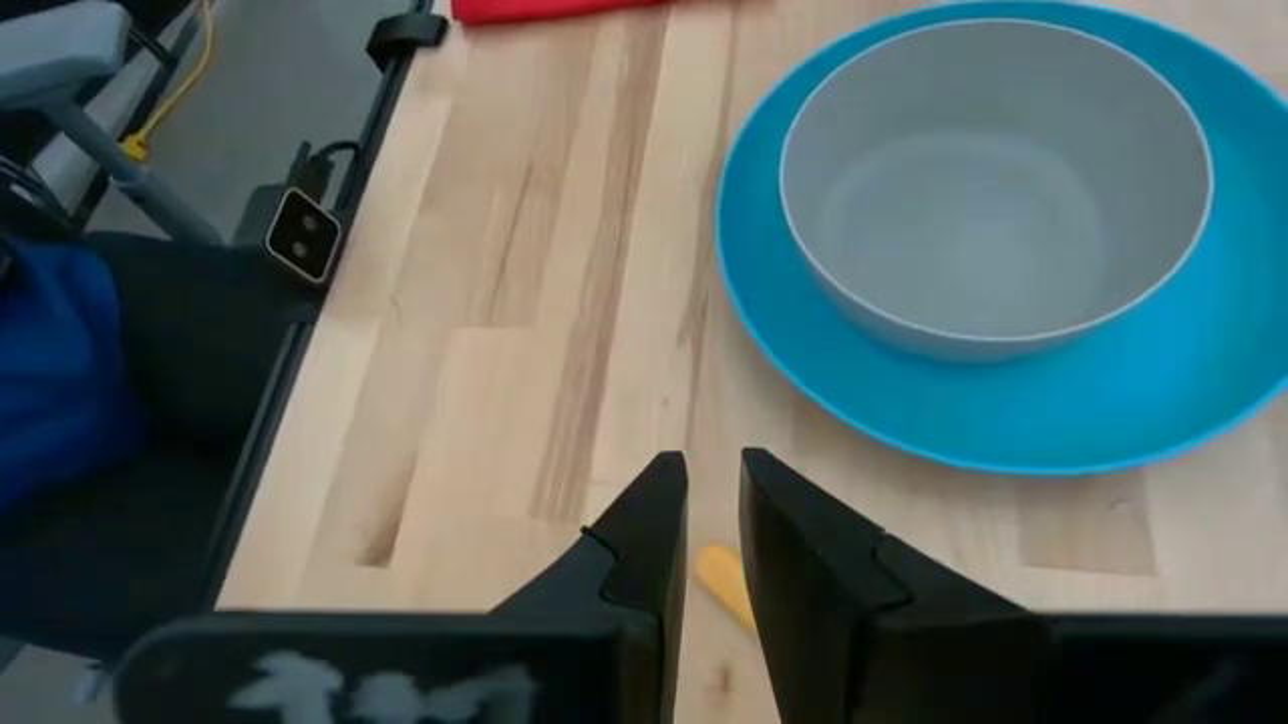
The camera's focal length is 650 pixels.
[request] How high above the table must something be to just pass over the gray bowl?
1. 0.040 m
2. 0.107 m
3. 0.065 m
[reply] 3.
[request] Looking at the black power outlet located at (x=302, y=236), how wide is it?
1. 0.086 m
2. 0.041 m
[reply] 2.
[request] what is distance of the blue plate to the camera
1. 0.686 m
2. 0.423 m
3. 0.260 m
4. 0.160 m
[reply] 3.
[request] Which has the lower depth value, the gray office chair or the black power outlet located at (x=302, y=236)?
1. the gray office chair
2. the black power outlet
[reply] 2.
